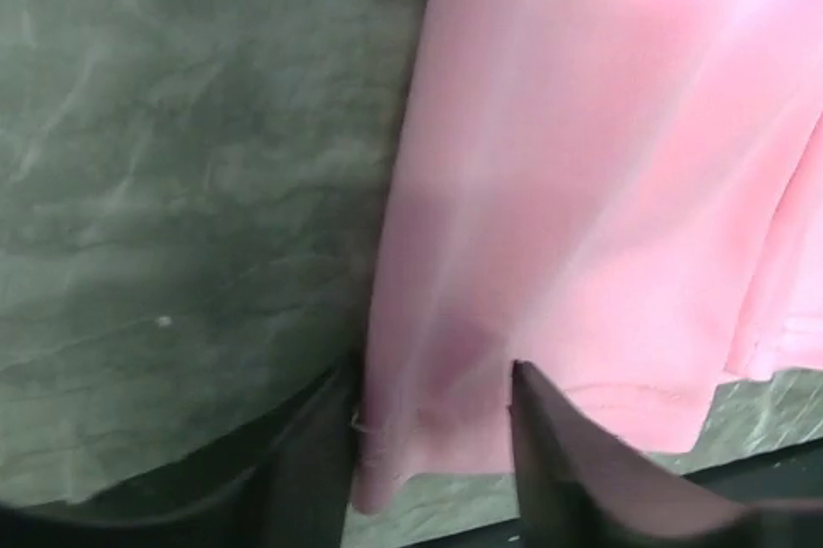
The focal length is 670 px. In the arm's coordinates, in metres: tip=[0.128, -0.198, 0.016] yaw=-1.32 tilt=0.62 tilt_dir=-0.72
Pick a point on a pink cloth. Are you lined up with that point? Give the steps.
Pink cloth: pixel (706, 108)
Going straight down, the gripper lands at: (426, 365)
Offset right in the image ≈ 0.075 m
Offset up in the image ≈ 0.049 m
Image right, in the arm's axes = (cos(yaw), sin(yaw)) = (cos(-1.32), sin(-1.32)) = (0.248, -0.969)
Image up, in the arm's axes = (-sin(yaw), cos(yaw)) = (0.969, 0.248)
Move = offset right × image right + offset up × image up = 0.075 × (0.248, -0.969) + 0.049 × (0.969, 0.248) = (0.066, -0.061) m
New position = tip + move = (0.128, -0.198) + (0.066, -0.061) = (0.194, -0.259) m
Length of the move = √(0.066² + (-0.061)²) = 0.090 m
Lined up (within 0.02 m)? 0.090 ≥ 0.02, so no
